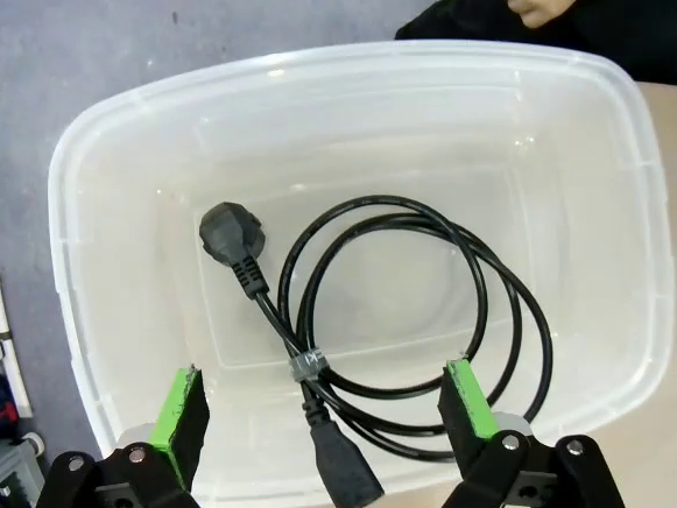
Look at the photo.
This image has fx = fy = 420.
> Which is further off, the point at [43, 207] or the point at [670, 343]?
point at [43, 207]
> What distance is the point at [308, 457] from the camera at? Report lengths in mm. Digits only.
212
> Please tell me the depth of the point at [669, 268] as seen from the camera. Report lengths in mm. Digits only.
195
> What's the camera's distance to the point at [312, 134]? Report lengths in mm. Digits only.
264
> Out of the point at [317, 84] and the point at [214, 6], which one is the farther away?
point at [214, 6]
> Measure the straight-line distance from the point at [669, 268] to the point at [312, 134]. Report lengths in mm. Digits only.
238
